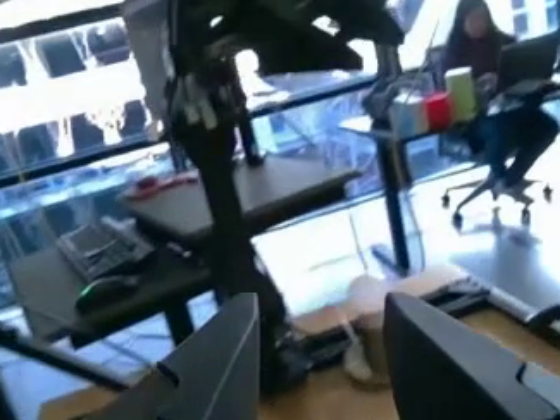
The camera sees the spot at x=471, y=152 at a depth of 11 ft.
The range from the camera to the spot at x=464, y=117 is 8 ft.
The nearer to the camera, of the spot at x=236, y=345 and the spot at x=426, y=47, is the spot at x=236, y=345.
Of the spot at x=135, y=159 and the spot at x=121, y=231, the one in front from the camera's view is the spot at x=121, y=231.
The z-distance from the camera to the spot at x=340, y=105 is 12 ft.
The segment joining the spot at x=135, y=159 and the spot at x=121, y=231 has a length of 8 ft.
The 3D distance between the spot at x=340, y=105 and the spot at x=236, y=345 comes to 12 ft.
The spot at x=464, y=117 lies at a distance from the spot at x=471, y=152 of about 3 ft.
